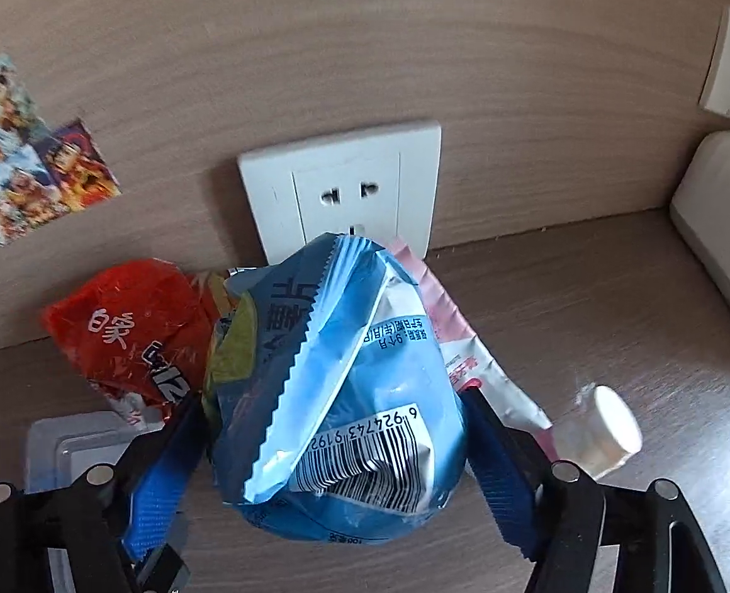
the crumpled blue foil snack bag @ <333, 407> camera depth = 0.088 meters.
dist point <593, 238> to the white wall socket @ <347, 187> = 0.175 meters.
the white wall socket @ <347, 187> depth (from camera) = 0.158 meters.
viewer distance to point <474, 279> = 0.207 meters.
